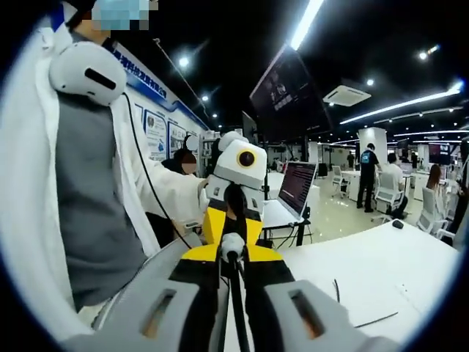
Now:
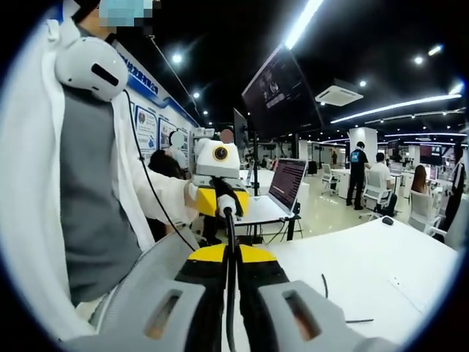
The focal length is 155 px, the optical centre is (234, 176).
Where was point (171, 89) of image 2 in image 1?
[180, 92]
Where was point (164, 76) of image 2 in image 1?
[172, 80]
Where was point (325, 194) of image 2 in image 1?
[336, 197]
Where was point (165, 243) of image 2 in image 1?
[170, 248]
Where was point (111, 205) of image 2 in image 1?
[114, 211]
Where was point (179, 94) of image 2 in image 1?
[187, 98]
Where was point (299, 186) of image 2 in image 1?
[309, 190]
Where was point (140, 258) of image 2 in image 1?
[145, 264]
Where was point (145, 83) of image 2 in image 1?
[153, 87]
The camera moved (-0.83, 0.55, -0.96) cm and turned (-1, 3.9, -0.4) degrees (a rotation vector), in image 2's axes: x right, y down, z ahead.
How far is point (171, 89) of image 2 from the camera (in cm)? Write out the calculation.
Same point in image 1: (180, 92)
Lens distortion: too large to triangulate
Depth by eye ≈ 264.1 cm
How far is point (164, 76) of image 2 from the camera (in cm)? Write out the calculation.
Same point in image 1: (172, 80)
Lens distortion: too large to triangulate
Depth by eye ≈ 220.8 cm
